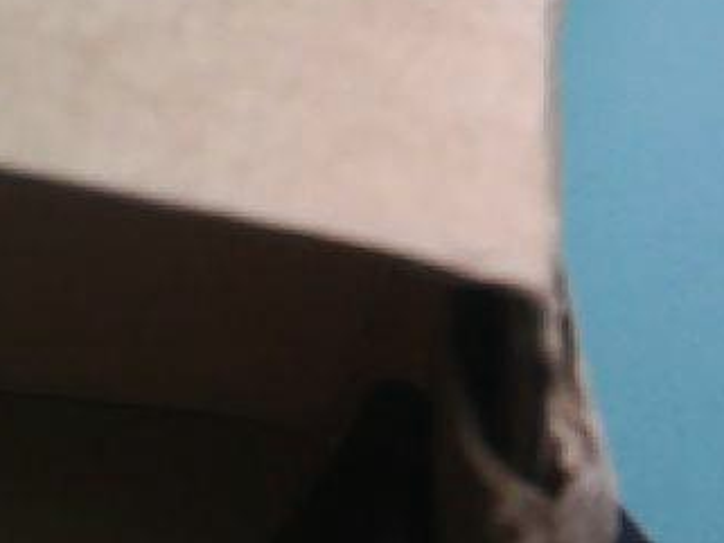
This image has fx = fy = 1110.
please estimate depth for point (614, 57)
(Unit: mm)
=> About 369 millimetres.
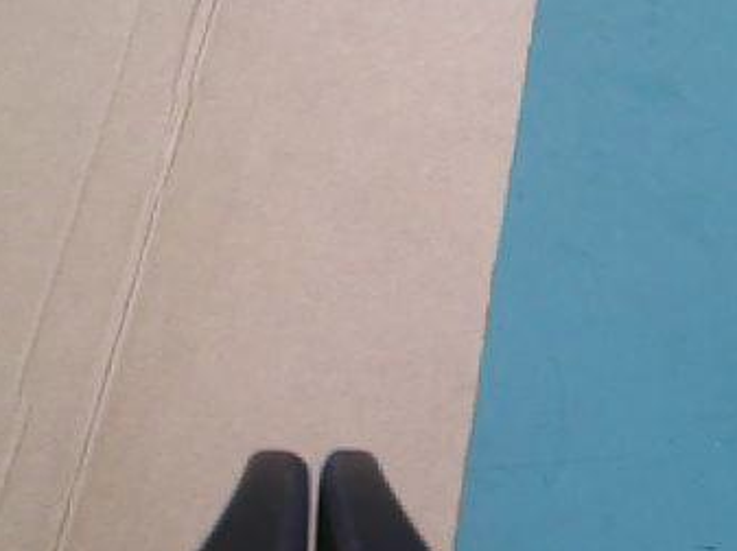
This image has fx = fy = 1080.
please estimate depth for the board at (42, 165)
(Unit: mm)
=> About 306 millimetres.
